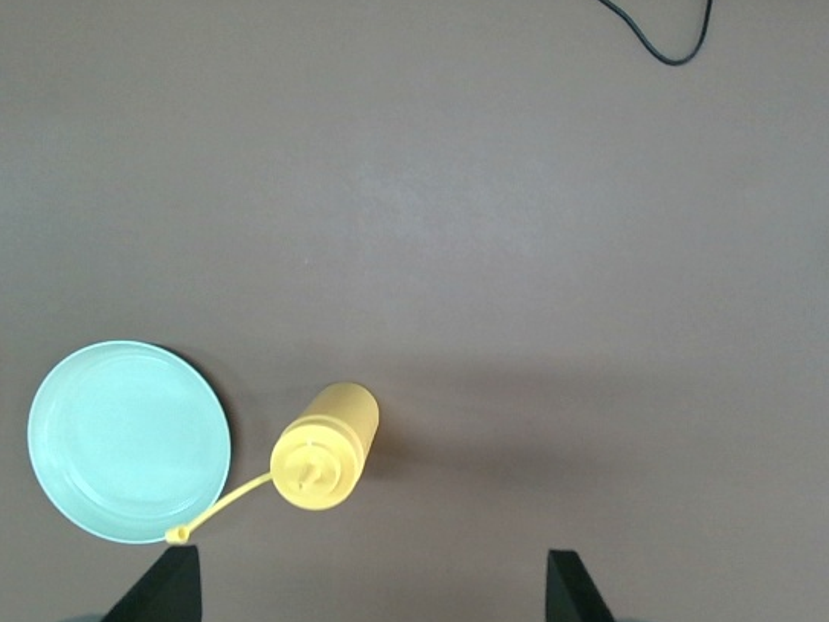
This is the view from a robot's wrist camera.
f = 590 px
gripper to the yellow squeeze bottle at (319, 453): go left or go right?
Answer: left
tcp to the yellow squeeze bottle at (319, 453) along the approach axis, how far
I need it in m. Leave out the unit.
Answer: 0.233
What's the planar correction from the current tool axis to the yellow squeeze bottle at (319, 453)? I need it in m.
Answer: left by 0.053, then down by 0.037
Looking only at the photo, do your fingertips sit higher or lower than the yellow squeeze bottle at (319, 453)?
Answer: lower
